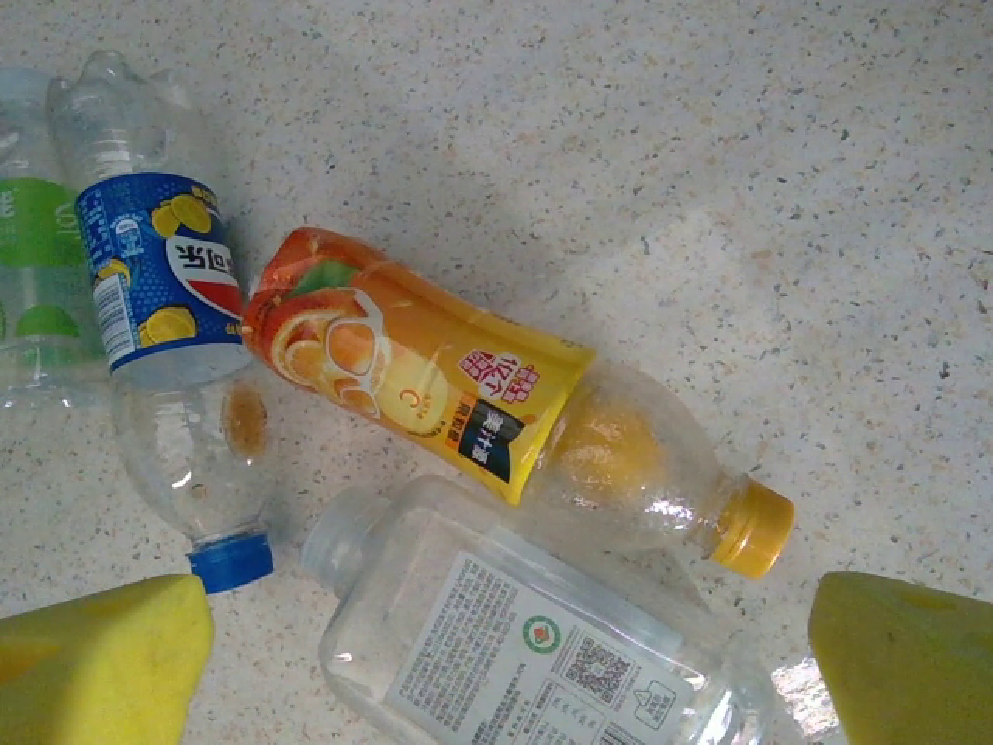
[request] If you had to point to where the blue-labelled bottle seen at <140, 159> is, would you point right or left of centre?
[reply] left
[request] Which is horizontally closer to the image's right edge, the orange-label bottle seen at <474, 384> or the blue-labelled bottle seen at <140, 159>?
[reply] the orange-label bottle
